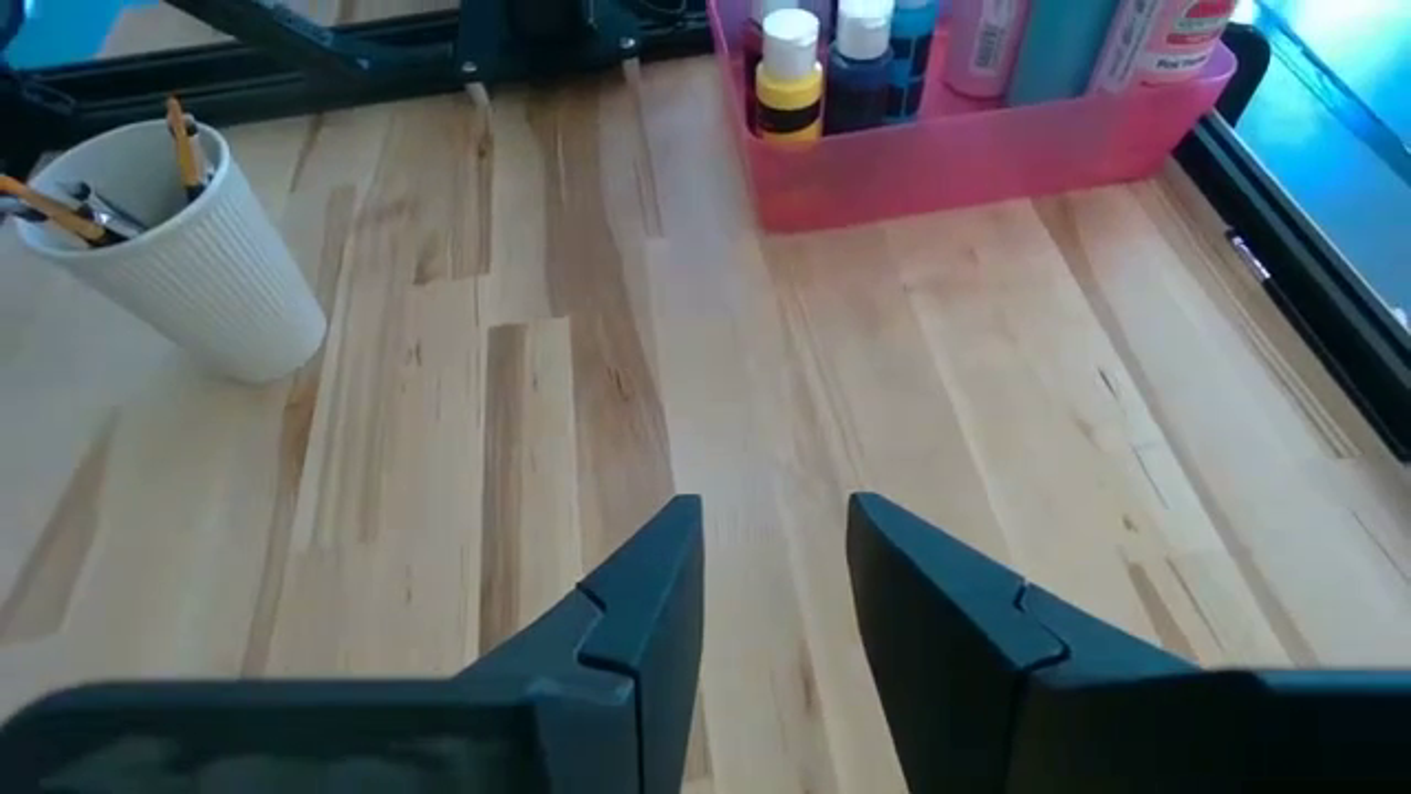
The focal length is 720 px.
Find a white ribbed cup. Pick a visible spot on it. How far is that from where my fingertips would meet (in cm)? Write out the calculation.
Where the fingertips would meet: at (790, 519), depth ≈ 10.9 cm
White ribbed cup: at (203, 276), depth ≈ 30.2 cm
Ahead = object depth - fingertip depth = 30.2 - 10.9 = 19.3 cm
Right of the fingertips ≈ -23.1 cm
Down from the fingertips ≈ -7.0 cm
Straight-line distance = √(ahead² + right² + down²) = √(19.3² + (-23.1)² + (-7.0)²) = 30.9 cm
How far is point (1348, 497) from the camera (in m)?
0.301
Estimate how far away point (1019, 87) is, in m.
0.428
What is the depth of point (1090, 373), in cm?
34.2
